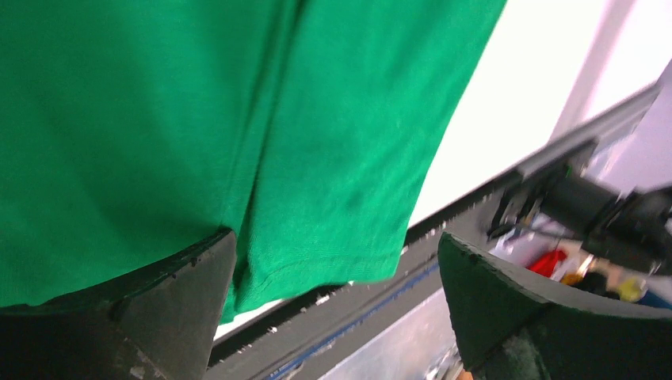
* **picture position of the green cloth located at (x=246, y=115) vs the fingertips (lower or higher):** higher
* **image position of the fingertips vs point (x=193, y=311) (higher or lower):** higher
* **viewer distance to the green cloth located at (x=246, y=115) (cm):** 12.2
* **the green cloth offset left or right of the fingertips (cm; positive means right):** -2.8
